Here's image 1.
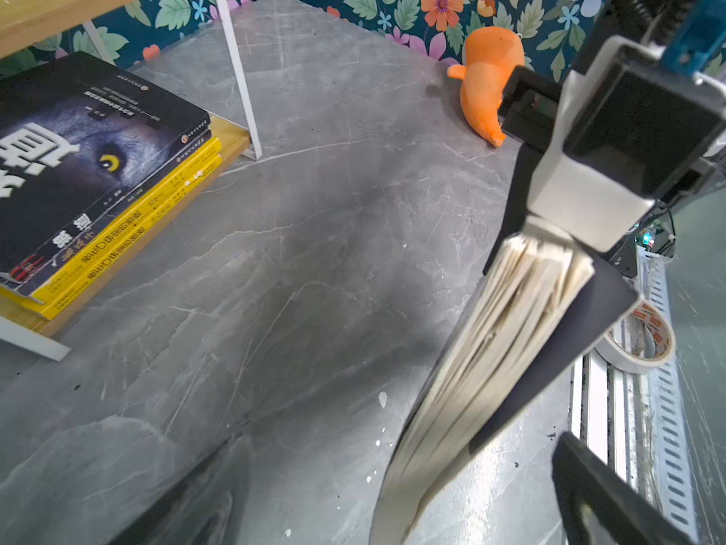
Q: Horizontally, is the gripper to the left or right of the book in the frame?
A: Right.
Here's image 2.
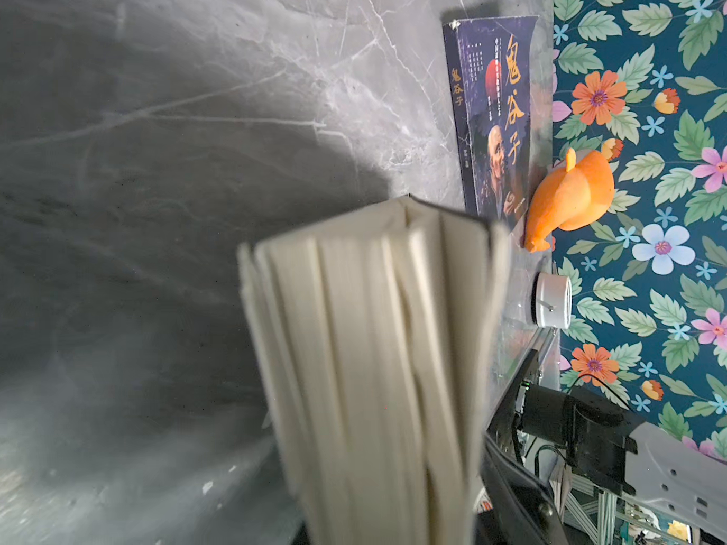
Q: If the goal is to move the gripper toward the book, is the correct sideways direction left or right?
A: Right.
